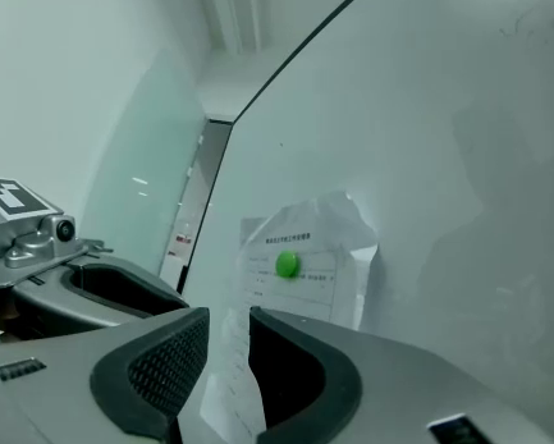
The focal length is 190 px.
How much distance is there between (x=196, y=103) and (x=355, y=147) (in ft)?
5.819

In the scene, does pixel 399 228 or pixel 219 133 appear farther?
pixel 219 133

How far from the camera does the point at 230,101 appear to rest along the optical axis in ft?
5.687

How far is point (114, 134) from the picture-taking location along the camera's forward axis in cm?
91.1

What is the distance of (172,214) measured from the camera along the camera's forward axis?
145.2cm

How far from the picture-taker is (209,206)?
609 millimetres

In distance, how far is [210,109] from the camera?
5.586 ft

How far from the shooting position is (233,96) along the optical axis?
5.736ft

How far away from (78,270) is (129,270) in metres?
0.041

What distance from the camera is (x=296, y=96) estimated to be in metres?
0.309

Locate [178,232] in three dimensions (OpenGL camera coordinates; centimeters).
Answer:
(-115.7, -13.3, -208.4)

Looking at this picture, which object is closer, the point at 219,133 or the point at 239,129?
the point at 239,129

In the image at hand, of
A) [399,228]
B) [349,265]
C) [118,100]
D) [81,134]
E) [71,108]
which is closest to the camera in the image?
[399,228]

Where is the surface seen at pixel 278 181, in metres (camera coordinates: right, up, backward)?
(0.003, 0.060, -0.282)

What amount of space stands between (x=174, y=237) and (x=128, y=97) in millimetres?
1569

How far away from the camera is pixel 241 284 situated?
0.271 metres

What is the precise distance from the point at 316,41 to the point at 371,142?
302 mm

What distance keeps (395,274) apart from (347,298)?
3.9cm

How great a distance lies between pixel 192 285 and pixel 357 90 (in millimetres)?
556

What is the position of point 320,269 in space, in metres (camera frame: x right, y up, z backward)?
(0.038, -0.041, -0.170)

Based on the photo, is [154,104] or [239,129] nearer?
[239,129]

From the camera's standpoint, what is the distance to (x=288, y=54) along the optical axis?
1.912m

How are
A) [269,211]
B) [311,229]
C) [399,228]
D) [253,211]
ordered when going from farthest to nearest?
1. [253,211]
2. [269,211]
3. [311,229]
4. [399,228]
